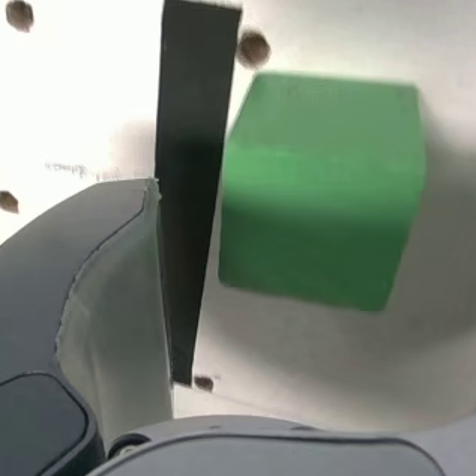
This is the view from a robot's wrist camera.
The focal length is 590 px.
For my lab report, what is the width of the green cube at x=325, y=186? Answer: 1.5 inches
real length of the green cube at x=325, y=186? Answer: 2.1 inches
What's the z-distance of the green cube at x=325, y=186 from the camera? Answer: 4.6 inches
